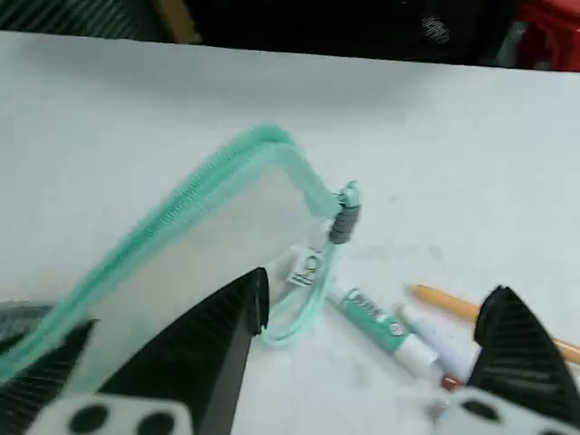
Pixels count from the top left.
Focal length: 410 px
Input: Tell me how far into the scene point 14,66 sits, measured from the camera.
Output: 19.8 in.
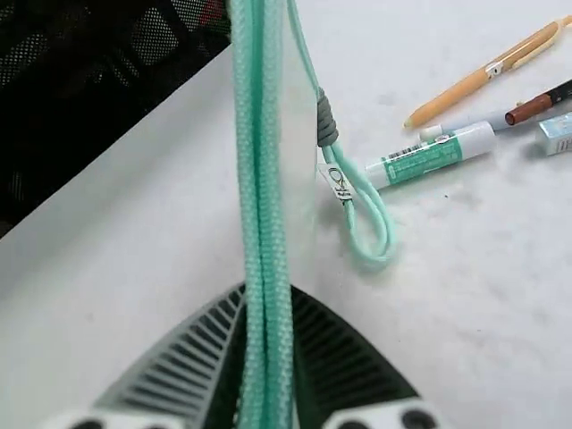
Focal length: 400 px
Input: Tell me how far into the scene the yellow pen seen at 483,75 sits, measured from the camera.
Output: 11.4 in.
